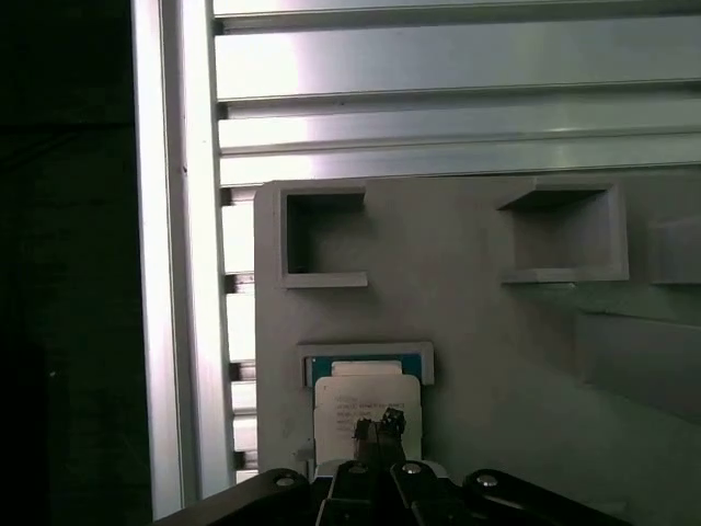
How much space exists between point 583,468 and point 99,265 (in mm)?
1086

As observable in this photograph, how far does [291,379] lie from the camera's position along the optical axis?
18.9 cm

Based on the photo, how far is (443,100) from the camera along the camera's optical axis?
0.203 m

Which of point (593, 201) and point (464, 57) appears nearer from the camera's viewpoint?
point (593, 201)

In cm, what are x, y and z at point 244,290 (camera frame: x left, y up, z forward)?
(4.8, -1.0, 19.9)

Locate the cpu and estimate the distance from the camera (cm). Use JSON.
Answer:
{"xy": [341, 398], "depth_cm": 17.5}

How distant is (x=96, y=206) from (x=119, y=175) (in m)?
0.091

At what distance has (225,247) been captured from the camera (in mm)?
199

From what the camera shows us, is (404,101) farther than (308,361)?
Yes

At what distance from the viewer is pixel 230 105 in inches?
7.98

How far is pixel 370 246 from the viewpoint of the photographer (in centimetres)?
19.3

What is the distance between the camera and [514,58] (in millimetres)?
202

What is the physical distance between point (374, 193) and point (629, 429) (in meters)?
0.155

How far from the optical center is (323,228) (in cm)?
19.4

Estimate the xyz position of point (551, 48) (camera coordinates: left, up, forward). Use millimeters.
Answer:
(-95, 104, 202)

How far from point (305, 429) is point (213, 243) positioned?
9.2cm

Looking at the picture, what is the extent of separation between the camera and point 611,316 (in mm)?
172

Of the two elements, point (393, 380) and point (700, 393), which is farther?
point (393, 380)
